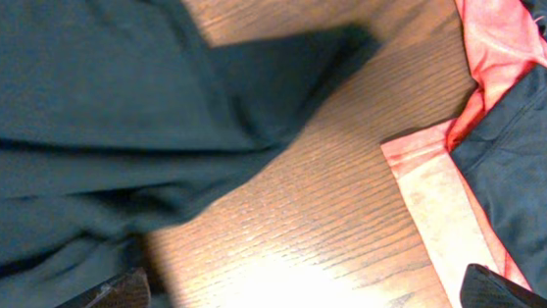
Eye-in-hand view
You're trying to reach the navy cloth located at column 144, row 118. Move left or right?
Left
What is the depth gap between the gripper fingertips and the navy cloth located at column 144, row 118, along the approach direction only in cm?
~19.4 cm
